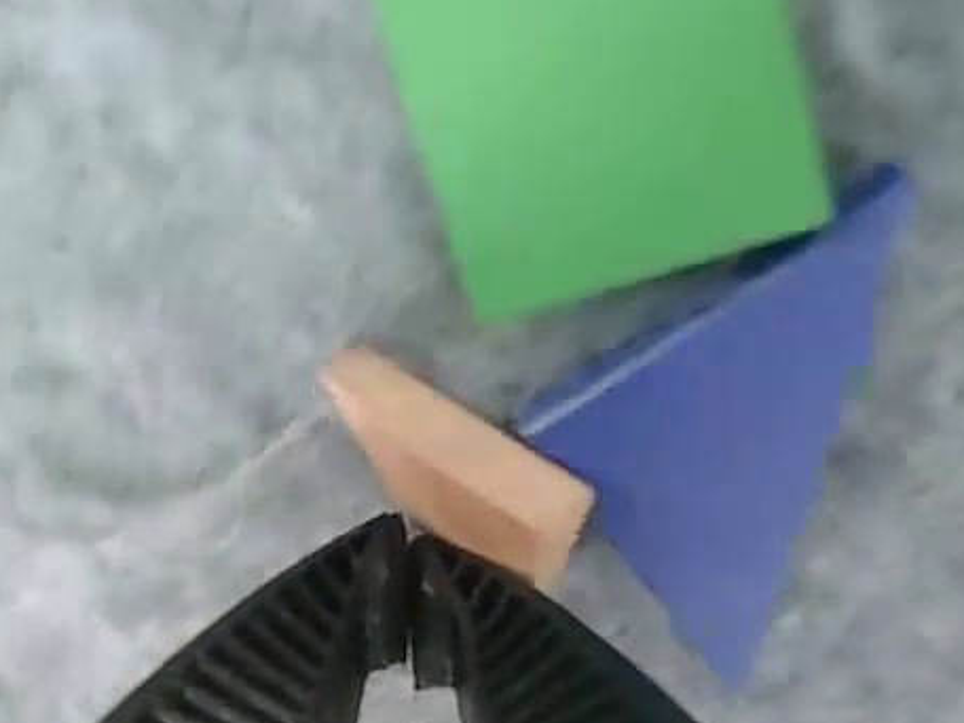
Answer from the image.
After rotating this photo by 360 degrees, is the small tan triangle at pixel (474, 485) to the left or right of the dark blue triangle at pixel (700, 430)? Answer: left
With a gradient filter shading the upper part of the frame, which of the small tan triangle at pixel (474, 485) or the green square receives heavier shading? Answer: the green square
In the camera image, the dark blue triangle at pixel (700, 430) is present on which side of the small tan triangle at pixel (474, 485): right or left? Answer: right
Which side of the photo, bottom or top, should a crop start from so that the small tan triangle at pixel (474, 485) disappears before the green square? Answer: bottom
